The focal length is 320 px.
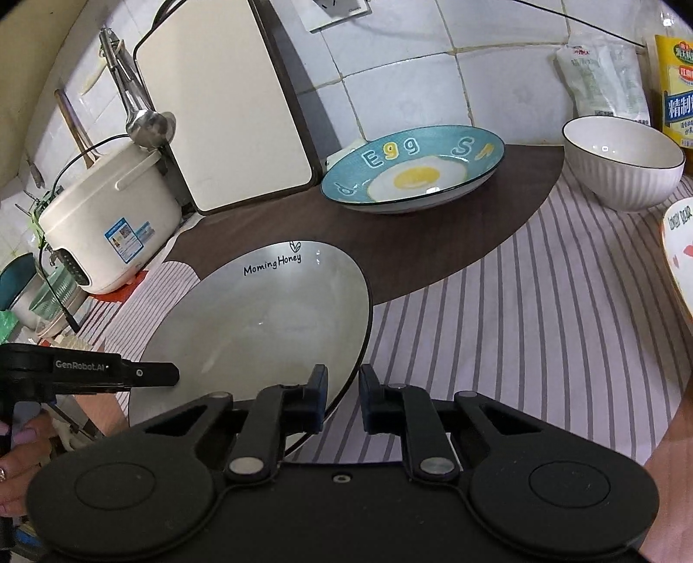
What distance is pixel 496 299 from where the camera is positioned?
0.622 feet

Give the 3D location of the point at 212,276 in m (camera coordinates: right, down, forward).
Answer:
(-0.102, -0.018, 0.242)

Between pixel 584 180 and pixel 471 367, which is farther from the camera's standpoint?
pixel 584 180

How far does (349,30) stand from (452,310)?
36.0 centimetres

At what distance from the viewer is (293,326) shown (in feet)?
0.71

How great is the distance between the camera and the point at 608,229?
0.19 m

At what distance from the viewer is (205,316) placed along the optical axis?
234 millimetres

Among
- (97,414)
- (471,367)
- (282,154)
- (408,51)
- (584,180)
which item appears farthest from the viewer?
(282,154)

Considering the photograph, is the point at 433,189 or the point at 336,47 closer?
the point at 433,189

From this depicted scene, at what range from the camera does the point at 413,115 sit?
367 mm

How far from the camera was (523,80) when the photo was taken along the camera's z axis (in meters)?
0.27

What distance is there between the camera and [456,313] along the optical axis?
19.5 centimetres

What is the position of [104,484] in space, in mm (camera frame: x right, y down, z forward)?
(-45, 35, 41)

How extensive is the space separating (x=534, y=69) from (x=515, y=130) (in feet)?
0.29

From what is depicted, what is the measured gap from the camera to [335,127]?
0.42 m

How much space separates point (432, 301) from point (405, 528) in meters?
0.18

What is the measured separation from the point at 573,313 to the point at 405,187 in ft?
0.72
